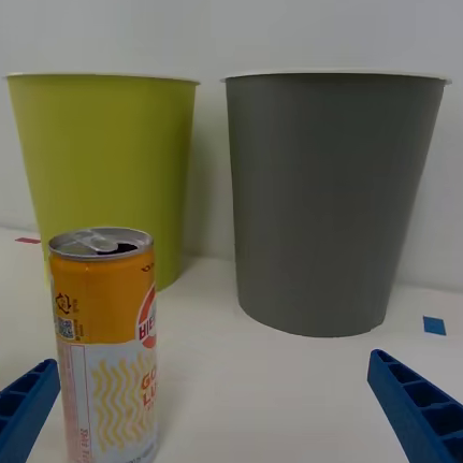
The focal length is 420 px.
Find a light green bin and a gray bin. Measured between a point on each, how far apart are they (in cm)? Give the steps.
Light green bin: at (103, 170), depth ≈ 40.5 cm
Gray bin: at (329, 202), depth ≈ 34.8 cm
Difference in the image plane ≈ 20.5 cm
Depth difference = 40.5 - 34.8 = 5.7 cm
Distance = √(difference in the image plane² + depth difference²) = √(20.5² + 5.7²) = 21.3 cm
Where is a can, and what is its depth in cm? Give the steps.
Location: (103, 351)
Opposite edges: (58, 357), (155, 351)
Size in pixels = √((155 - 58)² + (357 - 351)²) = 97 px
True size ≈ 4.9 cm
Distance = focal length × true size / size in pixels = 420 × 4.9 / 97 = 21.2 cm
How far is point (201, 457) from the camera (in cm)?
25.3
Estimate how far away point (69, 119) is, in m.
0.385
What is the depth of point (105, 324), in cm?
20.0
